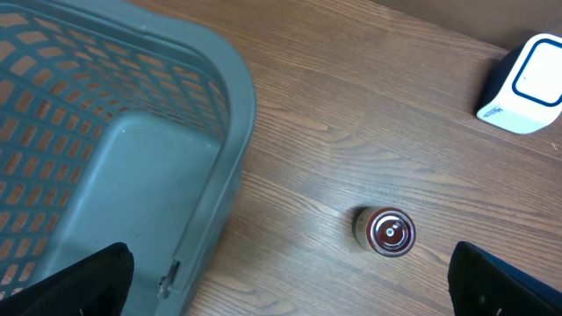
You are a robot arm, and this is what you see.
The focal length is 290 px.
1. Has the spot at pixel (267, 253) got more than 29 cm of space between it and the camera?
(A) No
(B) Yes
B
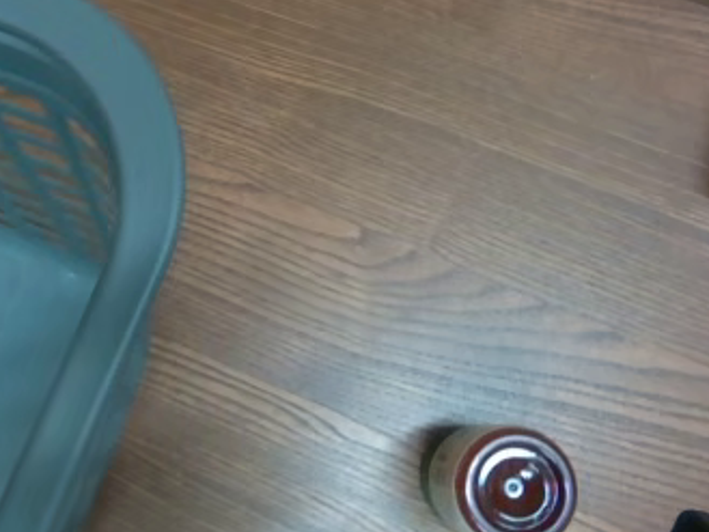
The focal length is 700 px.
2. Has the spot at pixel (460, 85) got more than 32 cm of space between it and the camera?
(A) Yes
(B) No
A
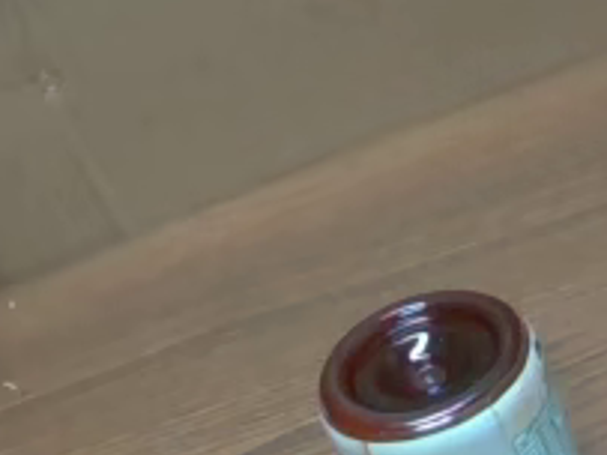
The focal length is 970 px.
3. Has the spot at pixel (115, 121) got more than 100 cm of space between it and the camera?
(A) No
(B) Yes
A
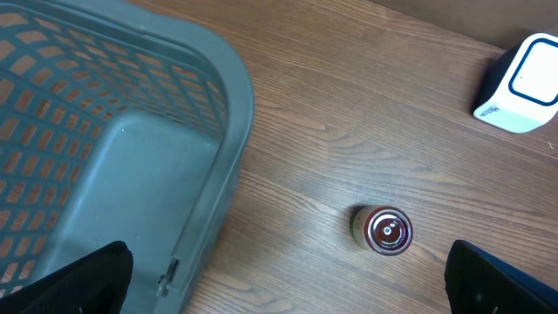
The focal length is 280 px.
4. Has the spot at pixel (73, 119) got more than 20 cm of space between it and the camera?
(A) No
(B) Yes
B
